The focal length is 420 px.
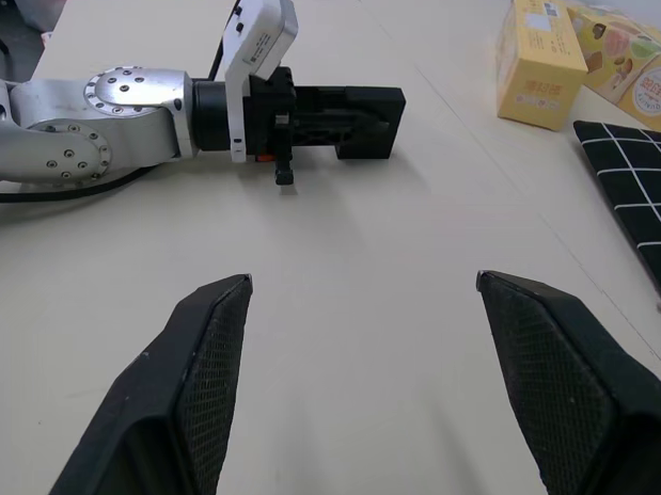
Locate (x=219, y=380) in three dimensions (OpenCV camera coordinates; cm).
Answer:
(-2.0, 2.4, 7.5)

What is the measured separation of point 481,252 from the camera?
301 millimetres

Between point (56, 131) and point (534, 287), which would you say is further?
point (56, 131)

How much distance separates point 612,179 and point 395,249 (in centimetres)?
20.5

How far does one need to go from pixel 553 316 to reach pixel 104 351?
0.222m

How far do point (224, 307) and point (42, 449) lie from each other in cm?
17.4

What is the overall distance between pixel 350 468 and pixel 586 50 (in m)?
0.538

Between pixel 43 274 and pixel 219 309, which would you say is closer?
pixel 219 309

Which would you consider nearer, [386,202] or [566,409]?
[566,409]

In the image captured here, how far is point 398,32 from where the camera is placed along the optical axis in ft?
1.863

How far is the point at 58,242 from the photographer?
0.265 meters

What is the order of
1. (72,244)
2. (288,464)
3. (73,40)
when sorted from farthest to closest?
1. (73,40)
2. (72,244)
3. (288,464)

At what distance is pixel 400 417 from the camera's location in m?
0.213

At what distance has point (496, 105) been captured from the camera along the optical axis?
0.454 metres

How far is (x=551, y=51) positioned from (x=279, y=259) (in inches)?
13.42

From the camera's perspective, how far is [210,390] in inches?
2.76

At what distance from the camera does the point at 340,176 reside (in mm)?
339

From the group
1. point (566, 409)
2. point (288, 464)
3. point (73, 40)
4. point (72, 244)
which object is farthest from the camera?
point (73, 40)

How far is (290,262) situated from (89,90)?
6.81 inches

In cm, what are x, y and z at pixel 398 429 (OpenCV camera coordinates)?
(3.4, 9.1, 20.9)

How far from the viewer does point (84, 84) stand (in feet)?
0.891

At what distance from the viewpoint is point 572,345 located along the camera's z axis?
0.220ft

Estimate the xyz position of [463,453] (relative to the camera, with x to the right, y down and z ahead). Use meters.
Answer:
(0.065, 0.100, 0.203)
